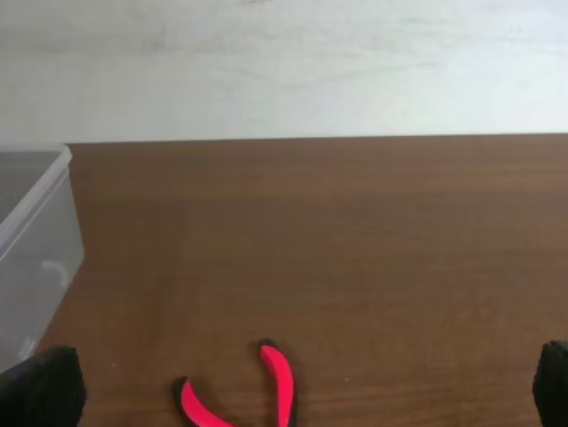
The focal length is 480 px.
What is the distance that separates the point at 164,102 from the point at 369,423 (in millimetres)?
469

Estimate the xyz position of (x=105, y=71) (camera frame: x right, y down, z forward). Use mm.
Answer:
(-217, -174, 592)

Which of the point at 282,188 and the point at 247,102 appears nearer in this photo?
the point at 282,188

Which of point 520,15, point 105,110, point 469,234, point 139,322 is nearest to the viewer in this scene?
point 139,322

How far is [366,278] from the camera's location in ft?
1.247

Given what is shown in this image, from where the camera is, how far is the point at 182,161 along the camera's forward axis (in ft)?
1.891

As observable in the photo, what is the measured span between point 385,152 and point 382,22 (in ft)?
0.501

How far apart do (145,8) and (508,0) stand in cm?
42.0

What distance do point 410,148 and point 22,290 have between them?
1.451 ft

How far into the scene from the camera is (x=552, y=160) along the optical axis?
54.5 cm

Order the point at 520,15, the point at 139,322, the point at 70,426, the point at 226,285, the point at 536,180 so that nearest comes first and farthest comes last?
the point at 70,426
the point at 139,322
the point at 226,285
the point at 536,180
the point at 520,15

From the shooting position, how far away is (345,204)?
1.568 ft

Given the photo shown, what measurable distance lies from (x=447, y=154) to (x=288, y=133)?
0.668 ft

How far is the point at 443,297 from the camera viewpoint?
35.8 cm

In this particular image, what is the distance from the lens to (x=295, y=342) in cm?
32.8

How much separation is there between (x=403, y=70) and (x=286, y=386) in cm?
43.0

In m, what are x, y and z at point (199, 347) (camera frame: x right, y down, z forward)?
(-0.056, 0.090, 0.327)

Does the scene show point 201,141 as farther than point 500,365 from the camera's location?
Yes

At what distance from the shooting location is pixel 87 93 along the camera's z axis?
60.8 centimetres

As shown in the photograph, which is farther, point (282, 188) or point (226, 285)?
point (282, 188)

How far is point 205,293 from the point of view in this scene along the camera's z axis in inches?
14.70

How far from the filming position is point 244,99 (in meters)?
0.605

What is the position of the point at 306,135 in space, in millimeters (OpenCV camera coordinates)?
(30, -103, 626)
